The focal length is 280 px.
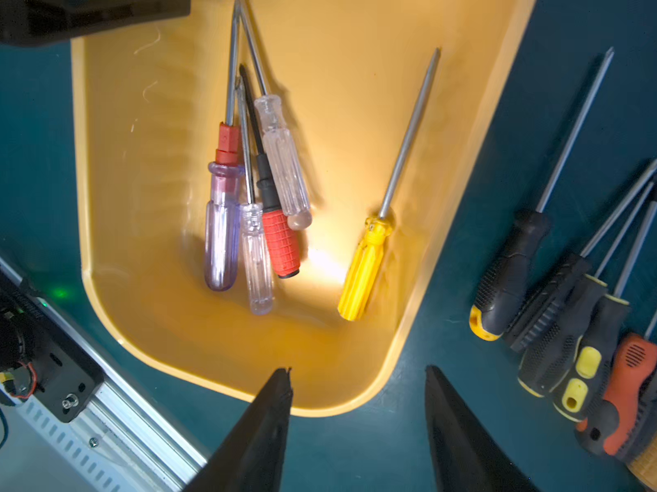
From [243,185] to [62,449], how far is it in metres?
0.364

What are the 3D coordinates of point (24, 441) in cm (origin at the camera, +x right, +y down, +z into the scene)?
(-33.6, 20.2, 34.0)

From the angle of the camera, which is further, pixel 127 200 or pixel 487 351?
pixel 487 351

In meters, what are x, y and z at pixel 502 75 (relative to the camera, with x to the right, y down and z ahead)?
(0.061, -0.056, 0.091)

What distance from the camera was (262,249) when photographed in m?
0.199

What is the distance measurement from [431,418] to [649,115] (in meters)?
0.218

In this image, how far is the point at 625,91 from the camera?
0.153 meters

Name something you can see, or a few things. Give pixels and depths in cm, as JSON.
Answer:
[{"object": "yellow plastic handle", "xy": [365, 273], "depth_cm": 18.3}]

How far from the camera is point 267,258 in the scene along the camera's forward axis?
0.662ft

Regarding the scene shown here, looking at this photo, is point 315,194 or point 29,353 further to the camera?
point 29,353

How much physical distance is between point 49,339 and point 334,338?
0.935 feet

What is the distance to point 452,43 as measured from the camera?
0.149m

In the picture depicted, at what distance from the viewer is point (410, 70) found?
0.533 ft

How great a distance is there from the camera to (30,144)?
0.259m

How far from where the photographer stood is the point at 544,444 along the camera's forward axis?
20.8cm

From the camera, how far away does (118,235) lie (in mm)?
167

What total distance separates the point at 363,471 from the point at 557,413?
16.6 cm

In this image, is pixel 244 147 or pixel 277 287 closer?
pixel 244 147
